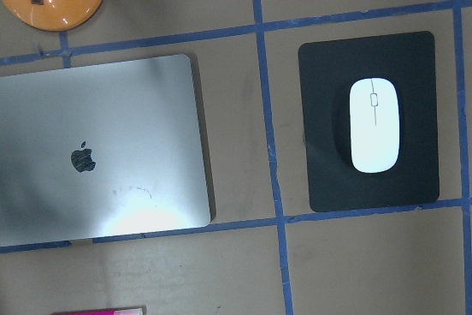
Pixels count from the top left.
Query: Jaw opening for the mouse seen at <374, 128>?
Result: 59 millimeters
